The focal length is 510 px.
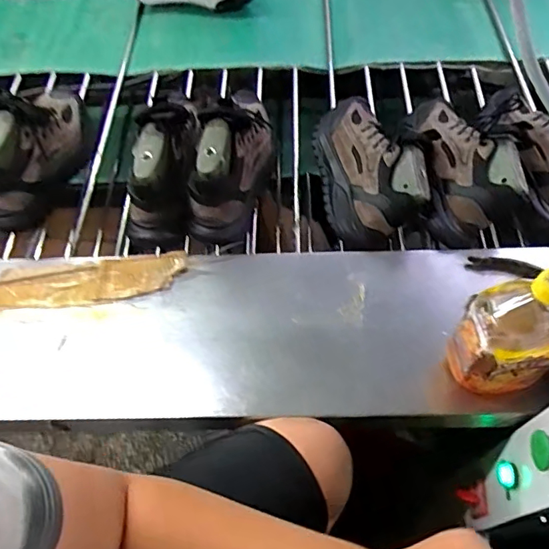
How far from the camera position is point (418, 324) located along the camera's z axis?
2.243 feet

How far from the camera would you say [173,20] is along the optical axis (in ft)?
4.150

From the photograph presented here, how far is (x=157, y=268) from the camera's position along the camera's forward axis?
2.417ft

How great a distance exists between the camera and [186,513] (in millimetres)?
397

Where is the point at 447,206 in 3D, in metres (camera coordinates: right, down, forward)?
(0.254, -0.100, 0.743)

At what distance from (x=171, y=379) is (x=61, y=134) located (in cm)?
48.5

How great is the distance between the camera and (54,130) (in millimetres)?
852

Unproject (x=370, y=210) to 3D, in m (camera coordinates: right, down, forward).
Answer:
(0.141, -0.094, 0.747)

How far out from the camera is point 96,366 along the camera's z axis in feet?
2.229

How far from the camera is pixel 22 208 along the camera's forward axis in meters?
0.816

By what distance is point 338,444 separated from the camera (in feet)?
1.859

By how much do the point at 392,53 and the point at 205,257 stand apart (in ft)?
2.656

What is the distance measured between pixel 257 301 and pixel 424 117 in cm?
46.2

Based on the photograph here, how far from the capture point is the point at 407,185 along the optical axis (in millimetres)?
736

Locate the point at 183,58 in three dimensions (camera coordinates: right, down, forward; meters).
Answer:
(-0.190, -0.451, 1.058)

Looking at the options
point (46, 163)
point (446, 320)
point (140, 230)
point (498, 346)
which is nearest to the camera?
point (498, 346)

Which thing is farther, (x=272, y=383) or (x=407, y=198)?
(x=407, y=198)

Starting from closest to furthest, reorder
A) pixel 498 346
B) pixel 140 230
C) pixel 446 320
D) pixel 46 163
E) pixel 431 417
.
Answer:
pixel 498 346
pixel 431 417
pixel 446 320
pixel 140 230
pixel 46 163

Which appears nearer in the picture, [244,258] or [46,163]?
[244,258]

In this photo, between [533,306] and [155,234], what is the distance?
1.717 ft

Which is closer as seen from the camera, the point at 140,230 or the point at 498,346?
the point at 498,346

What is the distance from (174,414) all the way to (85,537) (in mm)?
231

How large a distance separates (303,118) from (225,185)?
28.06 inches
